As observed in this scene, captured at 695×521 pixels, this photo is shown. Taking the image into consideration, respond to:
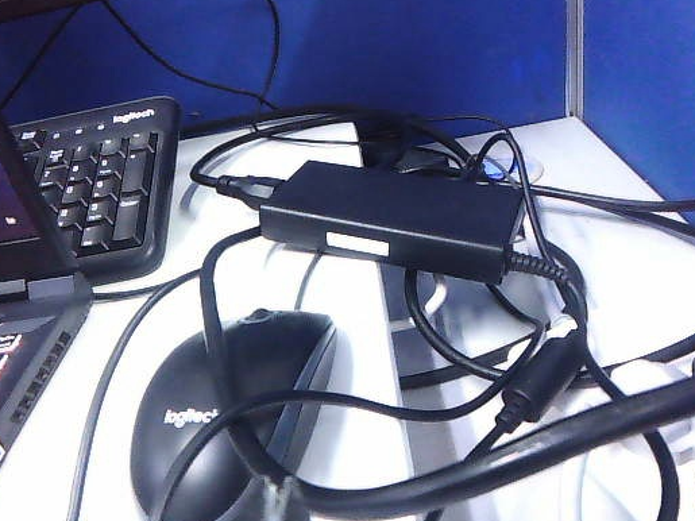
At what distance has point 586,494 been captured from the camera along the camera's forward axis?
0.225 meters

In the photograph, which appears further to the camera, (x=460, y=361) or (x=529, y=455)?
(x=460, y=361)

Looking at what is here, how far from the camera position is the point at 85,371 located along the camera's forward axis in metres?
0.278

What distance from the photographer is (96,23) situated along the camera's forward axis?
1.679ft

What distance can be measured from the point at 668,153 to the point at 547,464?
0.371 meters

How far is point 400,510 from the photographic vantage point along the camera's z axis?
121 millimetres

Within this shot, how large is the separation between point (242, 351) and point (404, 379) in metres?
0.126

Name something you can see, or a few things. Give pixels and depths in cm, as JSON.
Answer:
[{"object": "black Logitech mouse", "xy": [211, 463], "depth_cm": 18.7}, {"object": "black power brick", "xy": [393, 217], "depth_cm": 31.2}]

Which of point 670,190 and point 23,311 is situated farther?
point 670,190

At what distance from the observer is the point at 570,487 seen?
0.658ft

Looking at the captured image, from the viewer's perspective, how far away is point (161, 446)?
0.196 metres

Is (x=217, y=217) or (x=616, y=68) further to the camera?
(x=616, y=68)

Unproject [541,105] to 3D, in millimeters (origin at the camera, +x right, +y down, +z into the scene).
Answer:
(177, -141, 564)

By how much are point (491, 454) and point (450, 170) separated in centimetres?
37.1

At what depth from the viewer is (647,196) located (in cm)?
44.2

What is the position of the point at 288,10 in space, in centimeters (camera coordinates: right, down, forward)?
(-5.0, -21.1, 51.3)

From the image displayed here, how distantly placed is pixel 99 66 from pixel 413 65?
0.906ft

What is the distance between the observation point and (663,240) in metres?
0.396
